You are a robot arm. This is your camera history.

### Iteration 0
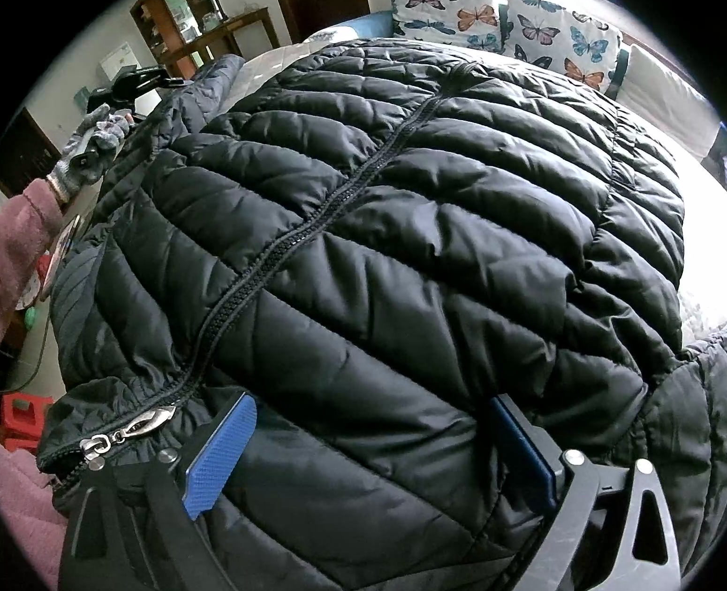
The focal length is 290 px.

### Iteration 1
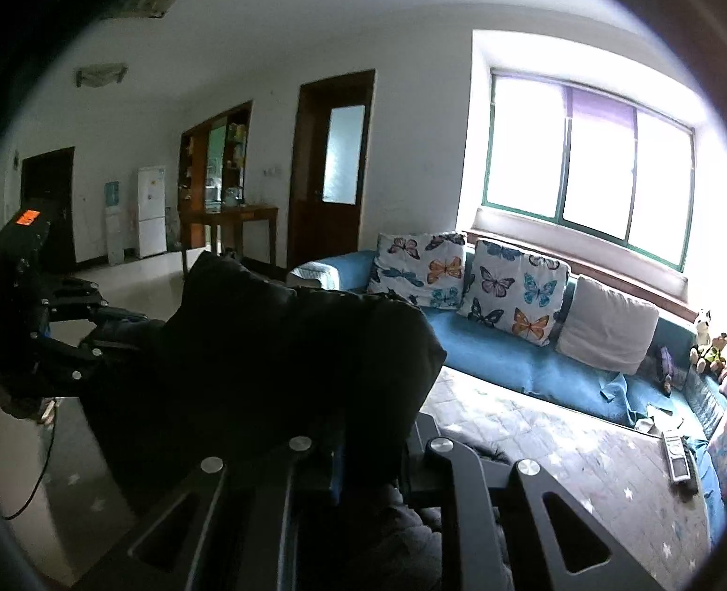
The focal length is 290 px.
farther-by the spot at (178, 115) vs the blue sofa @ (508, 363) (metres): 1.61
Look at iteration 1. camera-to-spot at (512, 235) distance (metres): 1.79
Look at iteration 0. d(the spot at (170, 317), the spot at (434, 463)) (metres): 0.14
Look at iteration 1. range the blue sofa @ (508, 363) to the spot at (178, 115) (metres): 4.27
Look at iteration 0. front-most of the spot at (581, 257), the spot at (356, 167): spot at (581, 257)
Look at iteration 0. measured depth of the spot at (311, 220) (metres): 0.14
